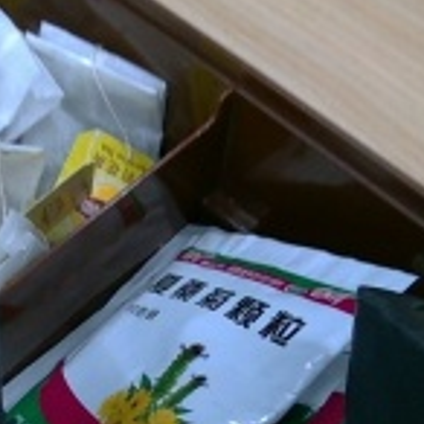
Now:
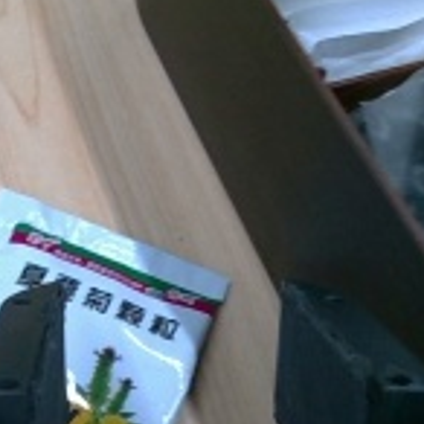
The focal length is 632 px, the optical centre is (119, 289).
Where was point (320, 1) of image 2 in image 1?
out of view
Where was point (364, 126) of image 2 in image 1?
out of view
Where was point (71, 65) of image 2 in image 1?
out of view
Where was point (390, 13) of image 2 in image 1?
out of view
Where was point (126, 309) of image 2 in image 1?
moved
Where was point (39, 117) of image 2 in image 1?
out of view
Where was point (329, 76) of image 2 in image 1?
out of view
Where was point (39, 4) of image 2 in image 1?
out of view
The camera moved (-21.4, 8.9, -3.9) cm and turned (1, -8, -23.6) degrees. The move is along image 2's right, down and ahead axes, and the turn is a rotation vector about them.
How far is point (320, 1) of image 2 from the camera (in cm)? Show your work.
Same point in image 1: out of view, so can't triangulate
Estimated depth ≈ 14.8 cm
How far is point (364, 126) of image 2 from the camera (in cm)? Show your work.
Same point in image 1: out of view, so can't triangulate
Estimated depth ≈ 13.3 cm
